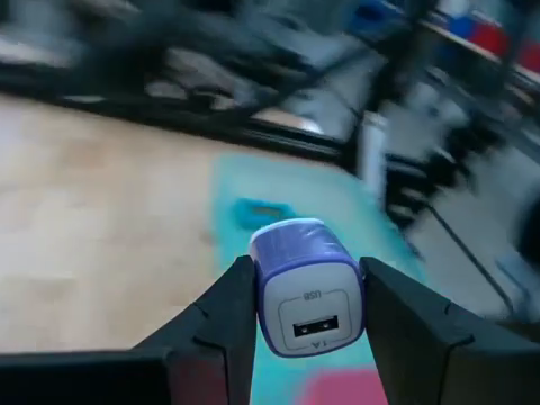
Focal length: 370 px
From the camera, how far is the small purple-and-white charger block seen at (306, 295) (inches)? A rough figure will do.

Approximately 4in

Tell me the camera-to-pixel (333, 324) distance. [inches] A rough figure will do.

Approximately 4in

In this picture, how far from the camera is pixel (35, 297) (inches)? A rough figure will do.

Approximately 11in

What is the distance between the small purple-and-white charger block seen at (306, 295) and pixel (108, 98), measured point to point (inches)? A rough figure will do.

Approximately 19in

